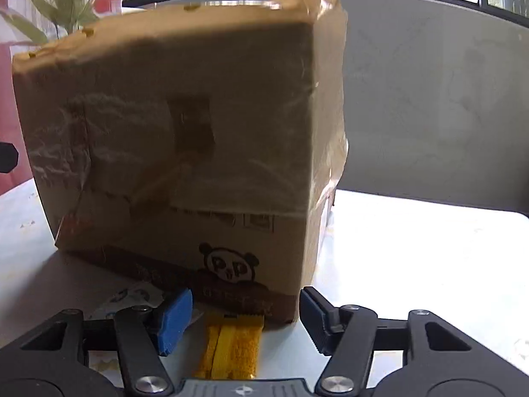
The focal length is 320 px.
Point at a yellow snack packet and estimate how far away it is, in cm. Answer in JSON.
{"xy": [233, 345], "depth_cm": 21.1}
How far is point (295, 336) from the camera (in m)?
0.228
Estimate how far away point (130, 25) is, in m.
0.163
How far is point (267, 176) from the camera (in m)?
0.181
